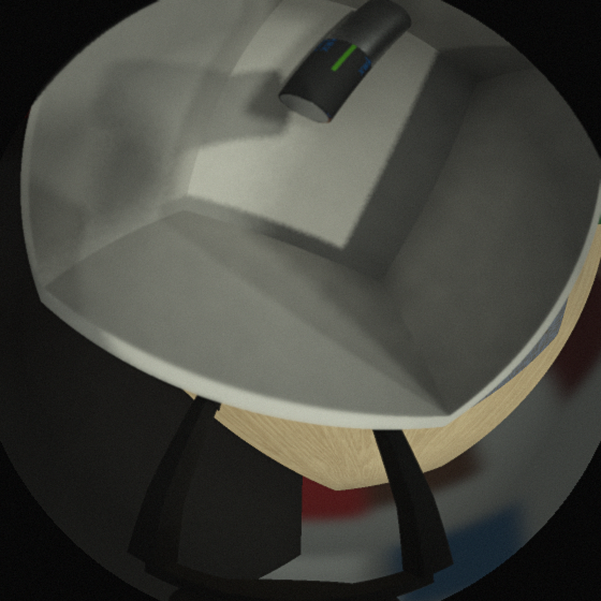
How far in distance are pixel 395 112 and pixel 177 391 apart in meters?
0.53

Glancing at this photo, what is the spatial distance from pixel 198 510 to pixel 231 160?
1.980 ft

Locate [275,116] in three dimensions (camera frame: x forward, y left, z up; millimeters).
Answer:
(58, 10, 72)

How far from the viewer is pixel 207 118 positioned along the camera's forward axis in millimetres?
55

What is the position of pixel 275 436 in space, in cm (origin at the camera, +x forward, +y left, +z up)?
(22.4, 3.2, -17.4)

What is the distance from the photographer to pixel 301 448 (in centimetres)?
25.2

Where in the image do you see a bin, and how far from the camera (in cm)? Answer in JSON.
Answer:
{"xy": [309, 211], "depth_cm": 8.1}

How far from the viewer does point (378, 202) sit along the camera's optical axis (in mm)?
77

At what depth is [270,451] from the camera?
0.27 metres

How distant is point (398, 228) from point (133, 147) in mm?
103

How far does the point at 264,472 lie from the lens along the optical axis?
0.59m

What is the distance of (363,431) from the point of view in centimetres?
21.6

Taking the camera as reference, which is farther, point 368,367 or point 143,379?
point 143,379

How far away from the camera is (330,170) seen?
0.07 metres

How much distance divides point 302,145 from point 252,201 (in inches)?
1.22

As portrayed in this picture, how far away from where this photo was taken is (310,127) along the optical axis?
0.06m

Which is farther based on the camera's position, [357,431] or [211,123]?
[357,431]

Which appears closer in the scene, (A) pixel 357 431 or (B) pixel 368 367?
(B) pixel 368 367
